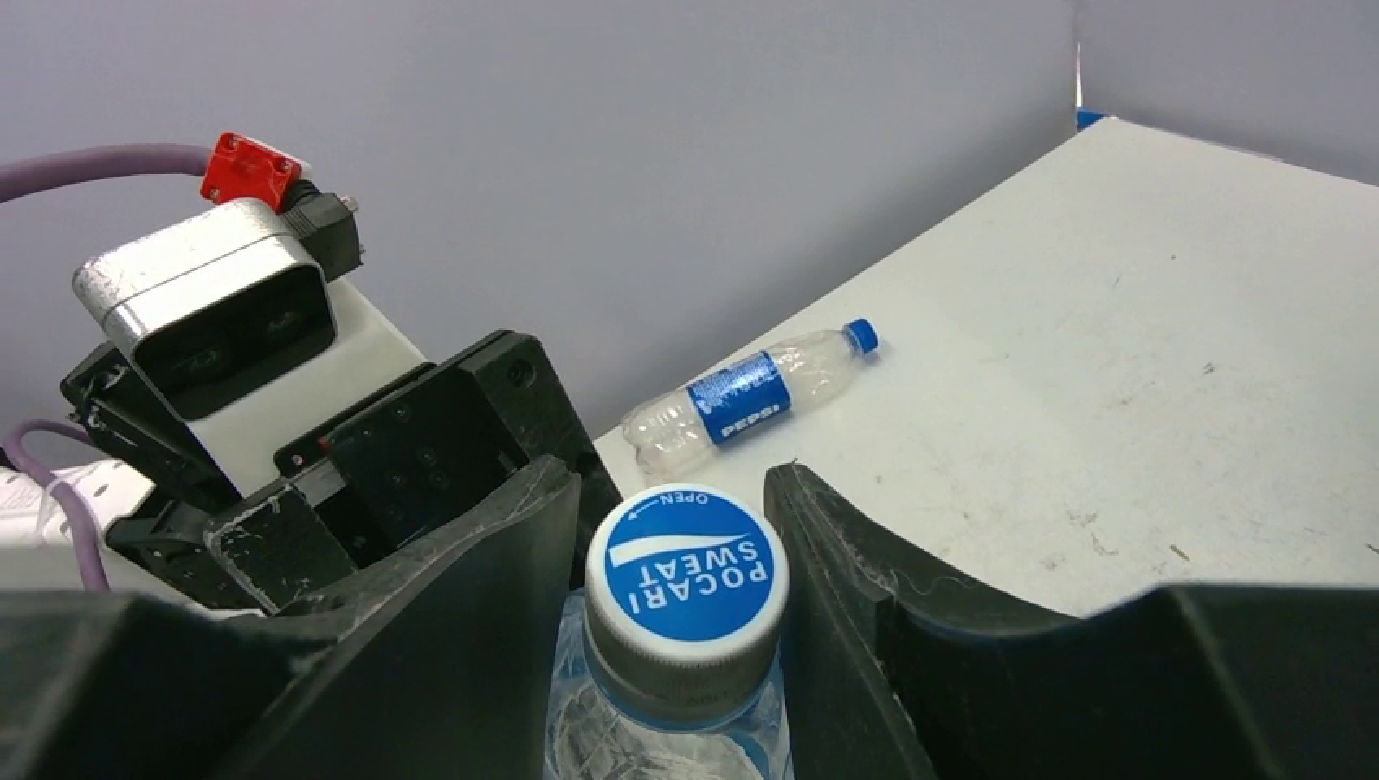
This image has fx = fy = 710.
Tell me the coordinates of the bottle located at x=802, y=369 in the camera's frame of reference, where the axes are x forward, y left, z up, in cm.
(62.4, -10.4, 1.7)

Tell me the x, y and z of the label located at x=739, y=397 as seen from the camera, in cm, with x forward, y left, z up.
(59.8, -4.6, -0.7)

